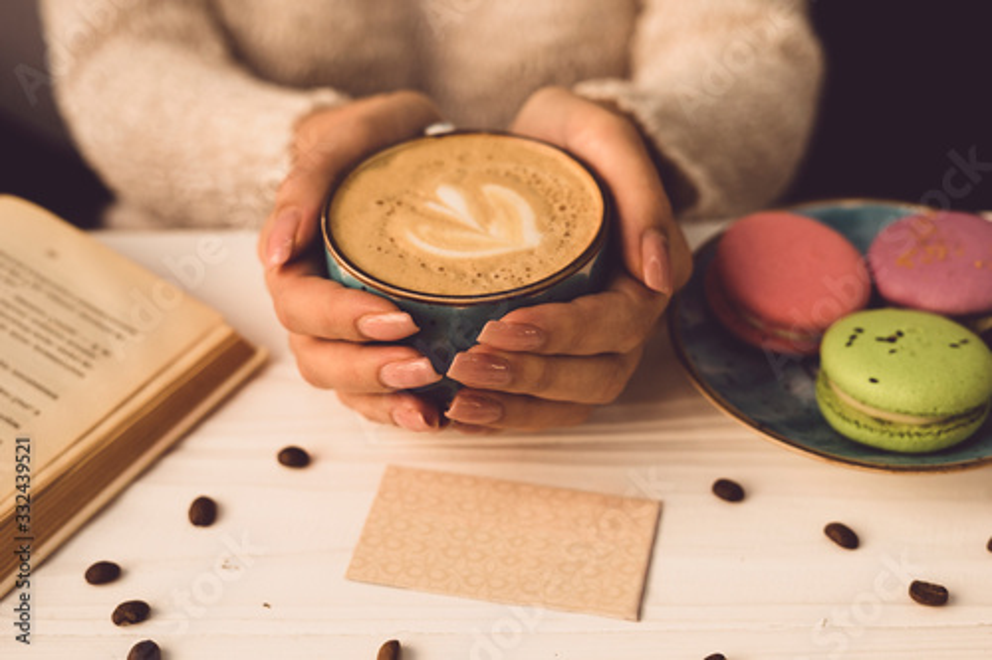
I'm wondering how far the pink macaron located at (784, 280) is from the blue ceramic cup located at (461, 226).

11.7 cm

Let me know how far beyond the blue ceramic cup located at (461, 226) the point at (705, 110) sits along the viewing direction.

14.0 cm

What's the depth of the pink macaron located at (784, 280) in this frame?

44.7 cm

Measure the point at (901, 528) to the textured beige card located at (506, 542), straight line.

12.3 cm

